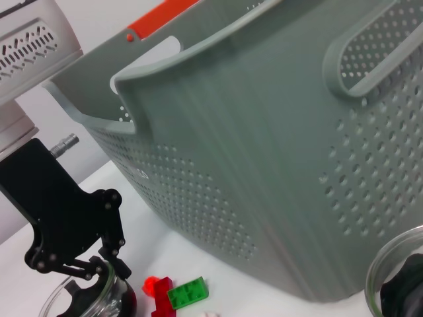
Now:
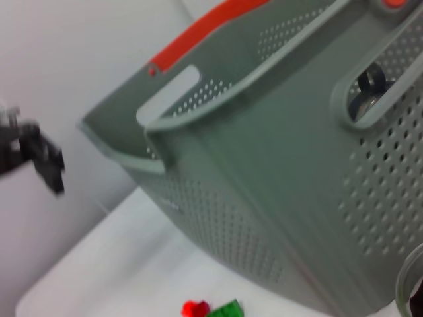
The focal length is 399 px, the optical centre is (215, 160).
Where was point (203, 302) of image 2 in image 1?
[166, 278]
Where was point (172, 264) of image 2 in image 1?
[138, 241]
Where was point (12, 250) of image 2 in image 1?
out of view
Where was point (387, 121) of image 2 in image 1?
[380, 94]
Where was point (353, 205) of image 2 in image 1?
[336, 180]
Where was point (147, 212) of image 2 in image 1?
[116, 188]
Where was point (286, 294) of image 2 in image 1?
[256, 275]
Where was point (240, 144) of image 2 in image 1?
[222, 101]
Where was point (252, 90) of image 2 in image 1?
[240, 36]
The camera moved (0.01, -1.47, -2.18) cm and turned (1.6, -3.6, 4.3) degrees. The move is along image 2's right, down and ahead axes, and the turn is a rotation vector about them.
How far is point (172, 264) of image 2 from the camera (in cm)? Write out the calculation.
Match in image 1: (138, 241)
Lens distortion: small
Corrected for the turn = (138, 241) rotated by (-1.6, 3.6, -4.3) degrees = (170, 256)
Disparity in y = 256 - 264 = -8 px, too small to triangulate
Depth by eye ~ 49.5 cm
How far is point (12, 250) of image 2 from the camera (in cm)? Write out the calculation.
Match in image 1: out of view, so can't triangulate
Depth by eye ~ 73.9 cm
